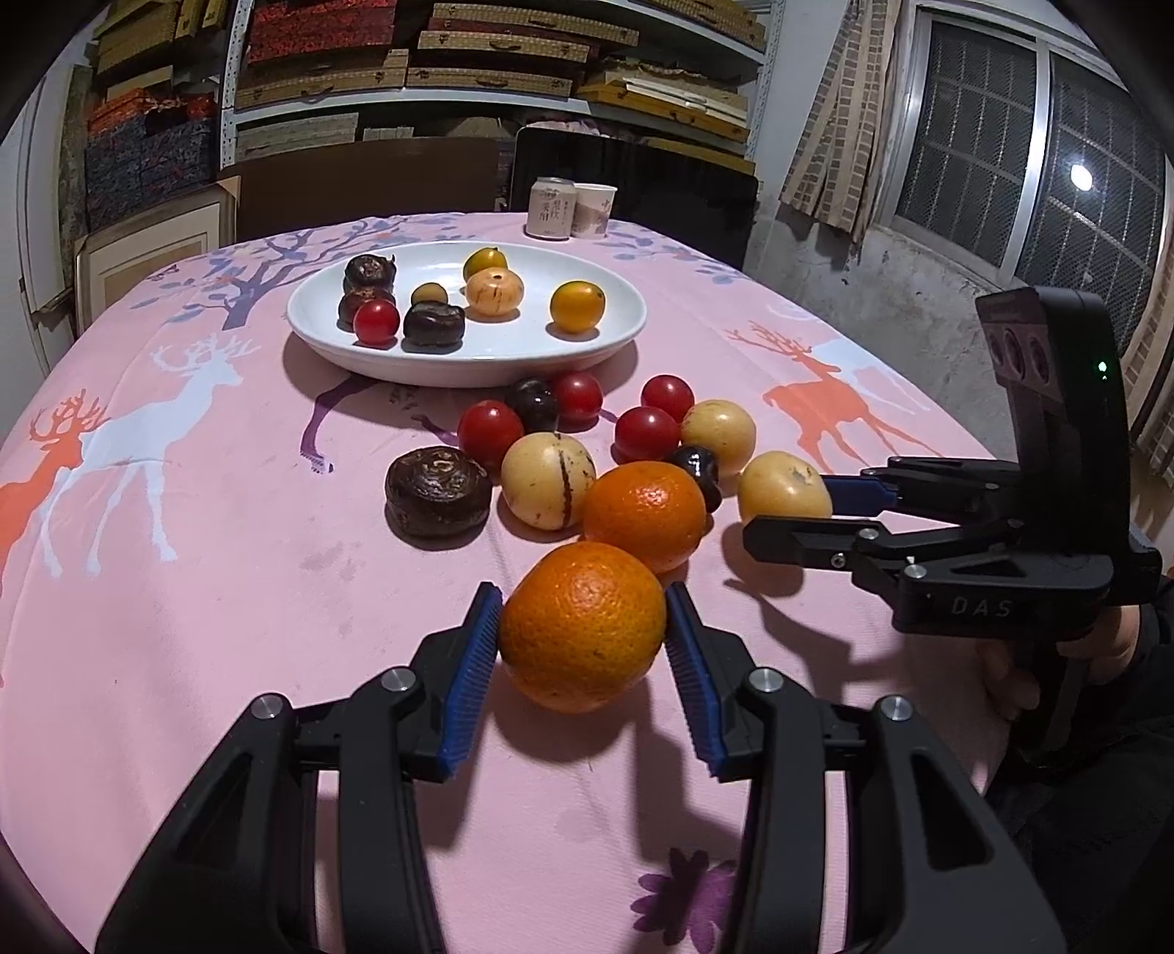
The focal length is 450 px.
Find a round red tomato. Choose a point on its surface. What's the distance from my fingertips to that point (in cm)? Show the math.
Where the fingertips would meet: pixel (579, 601), depth ≈ 13.1 cm
Round red tomato: pixel (577, 392), depth ≈ 23.0 cm
Ahead = object depth - fingertip depth = 23.0 - 13.1 = 9.9 cm
Right of the fingertips ≈ -0.1 cm
Down from the fingertips ≈ -8.2 cm
Straight-line distance = sqrt(ahead^2 + right^2 + down^2) = sqrt(9.9^2 + (-0.1)^2 + (-8.2)^2) = 12.9 cm
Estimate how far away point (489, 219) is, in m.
0.626
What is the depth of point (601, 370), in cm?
28.9
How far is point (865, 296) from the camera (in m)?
1.276
